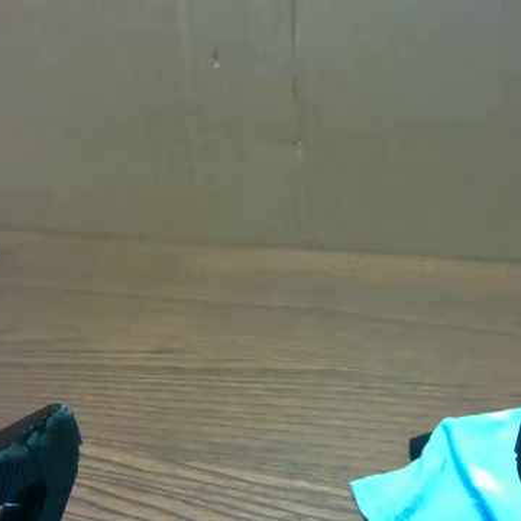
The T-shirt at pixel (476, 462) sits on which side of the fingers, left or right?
Right
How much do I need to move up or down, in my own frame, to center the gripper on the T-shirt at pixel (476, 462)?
Down: 160 mm
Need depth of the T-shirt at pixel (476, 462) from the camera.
Roughly 284 mm
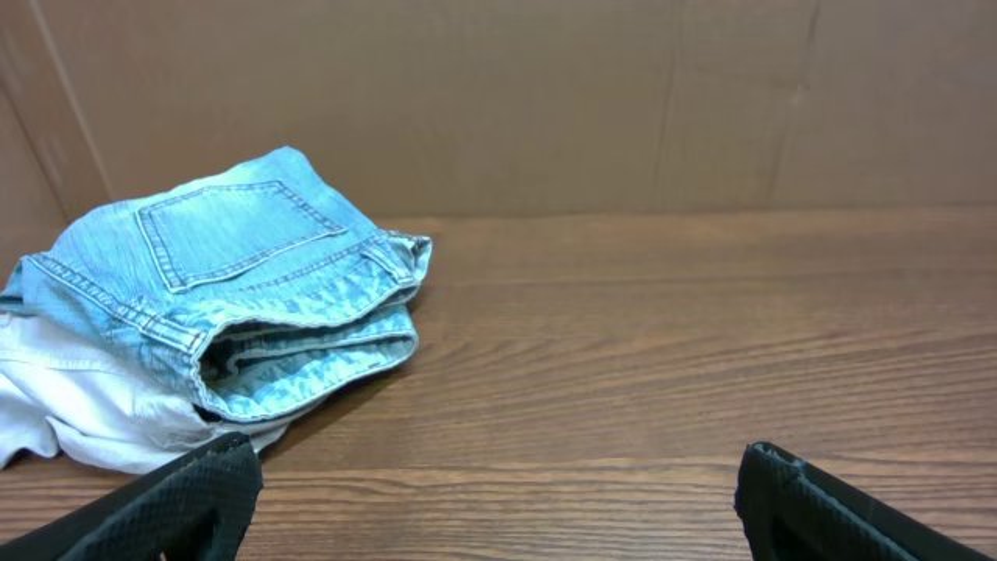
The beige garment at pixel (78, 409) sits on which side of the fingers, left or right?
Left
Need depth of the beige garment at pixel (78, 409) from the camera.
Roughly 298 mm
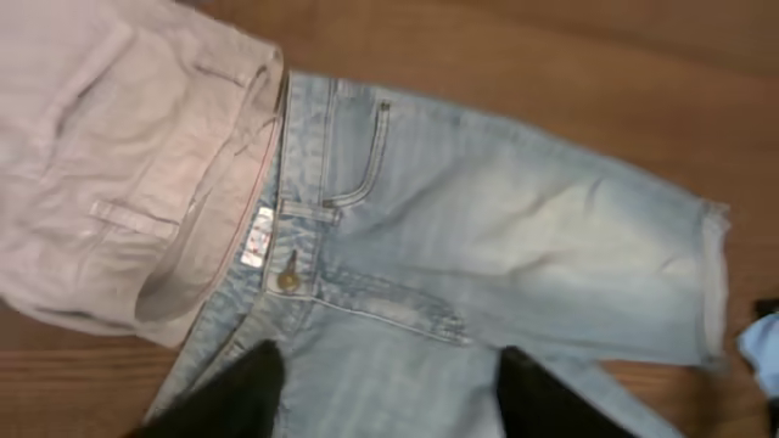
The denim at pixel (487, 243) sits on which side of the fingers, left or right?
Right
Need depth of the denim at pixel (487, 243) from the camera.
Roughly 405 mm
